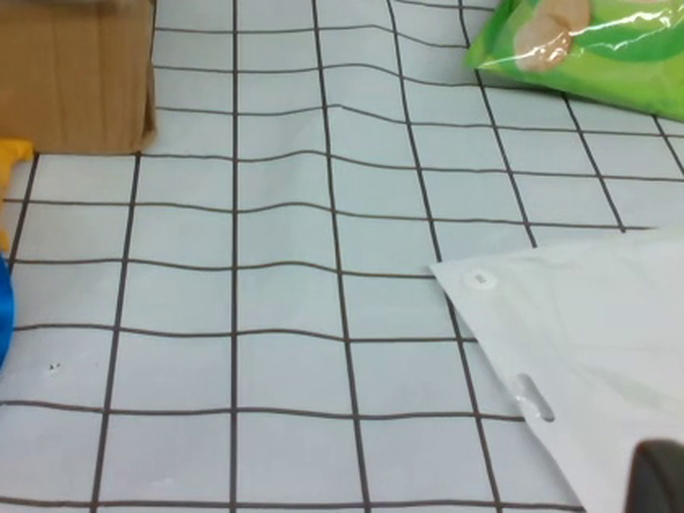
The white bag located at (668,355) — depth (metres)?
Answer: Estimated at 0.442 m.
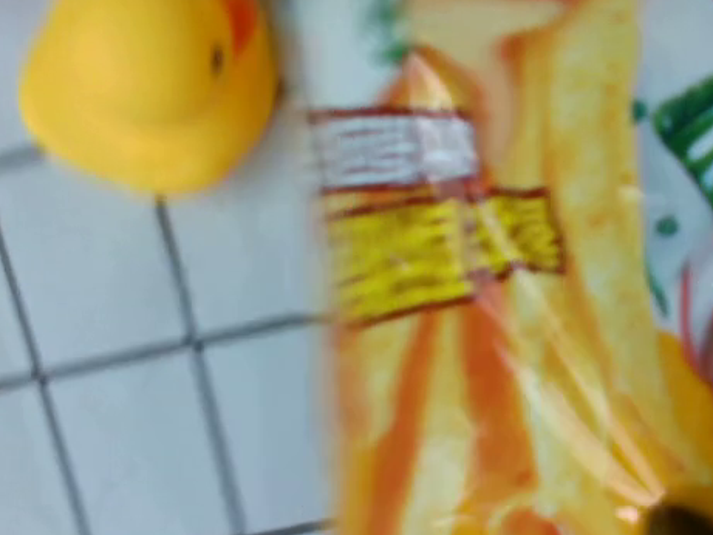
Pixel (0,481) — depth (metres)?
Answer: Estimated at 0.261 m.
